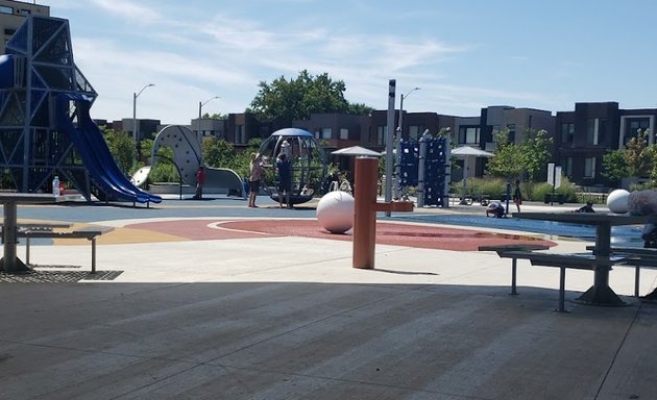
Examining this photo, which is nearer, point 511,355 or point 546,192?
point 511,355

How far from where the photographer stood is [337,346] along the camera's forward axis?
680 cm

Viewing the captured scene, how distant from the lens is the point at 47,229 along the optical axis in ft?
38.2

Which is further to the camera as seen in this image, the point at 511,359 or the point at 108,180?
the point at 108,180

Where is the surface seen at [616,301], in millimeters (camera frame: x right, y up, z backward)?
(3266, -1152, -9250)

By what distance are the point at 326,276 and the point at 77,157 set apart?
23.1m

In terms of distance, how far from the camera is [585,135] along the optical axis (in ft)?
243

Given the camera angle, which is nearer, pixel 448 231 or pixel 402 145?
pixel 448 231

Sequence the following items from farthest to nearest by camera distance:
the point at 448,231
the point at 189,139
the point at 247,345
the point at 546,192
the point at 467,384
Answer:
the point at 546,192, the point at 189,139, the point at 448,231, the point at 247,345, the point at 467,384

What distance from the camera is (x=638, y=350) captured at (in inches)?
271

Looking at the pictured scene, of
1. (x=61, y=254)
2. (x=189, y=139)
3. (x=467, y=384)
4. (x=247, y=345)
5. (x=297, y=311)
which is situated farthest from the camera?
(x=189, y=139)

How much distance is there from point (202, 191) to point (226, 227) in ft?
78.3

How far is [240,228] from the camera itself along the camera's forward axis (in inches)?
789

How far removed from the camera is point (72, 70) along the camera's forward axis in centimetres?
3139

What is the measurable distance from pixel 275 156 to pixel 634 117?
4710 cm

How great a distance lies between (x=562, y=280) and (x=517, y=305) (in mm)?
644

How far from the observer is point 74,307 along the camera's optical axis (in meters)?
8.32

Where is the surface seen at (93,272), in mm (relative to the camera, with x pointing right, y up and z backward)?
(-3124, -963, -10852)

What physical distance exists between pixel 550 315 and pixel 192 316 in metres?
3.67

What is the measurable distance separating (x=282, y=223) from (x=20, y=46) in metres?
14.8

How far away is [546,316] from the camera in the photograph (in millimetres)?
8430

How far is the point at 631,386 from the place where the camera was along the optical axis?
5703 millimetres

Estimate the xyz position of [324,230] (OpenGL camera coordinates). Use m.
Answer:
(-0.09, -0.75, -19.81)
